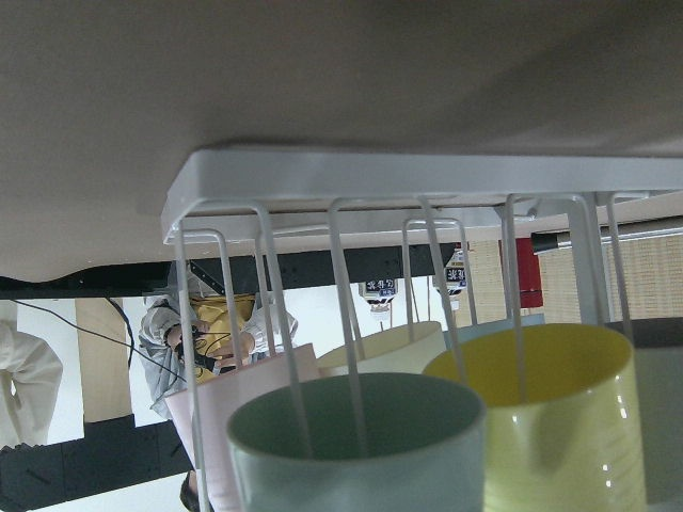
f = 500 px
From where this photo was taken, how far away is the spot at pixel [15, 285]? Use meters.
Around 0.524 m.
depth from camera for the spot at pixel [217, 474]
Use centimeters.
It's 21.2 cm away.
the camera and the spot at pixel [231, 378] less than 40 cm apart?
yep
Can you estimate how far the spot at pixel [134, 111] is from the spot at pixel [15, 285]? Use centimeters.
About 51.8 cm, straight-line.
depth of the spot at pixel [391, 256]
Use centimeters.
Depth: 70.8 cm.
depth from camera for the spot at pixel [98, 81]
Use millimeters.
About 90 mm from the camera.
